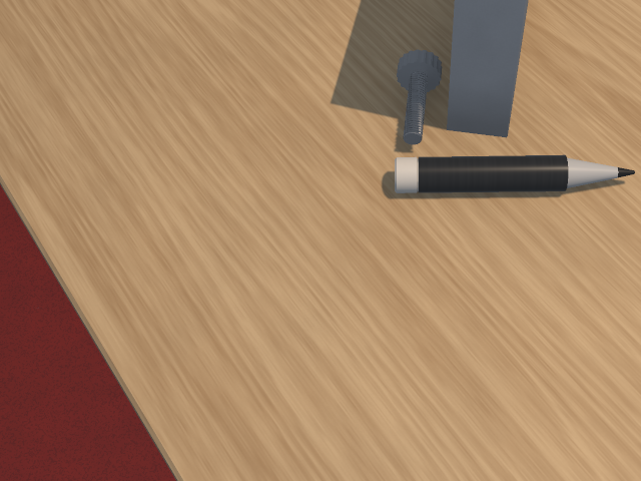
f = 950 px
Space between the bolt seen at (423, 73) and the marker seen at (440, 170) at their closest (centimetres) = 1.2
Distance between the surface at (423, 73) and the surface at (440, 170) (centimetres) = 6.8
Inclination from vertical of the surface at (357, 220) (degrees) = 90
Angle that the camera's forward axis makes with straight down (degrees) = 35
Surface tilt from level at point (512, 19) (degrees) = 90
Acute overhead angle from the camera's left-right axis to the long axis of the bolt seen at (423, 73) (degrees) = 82
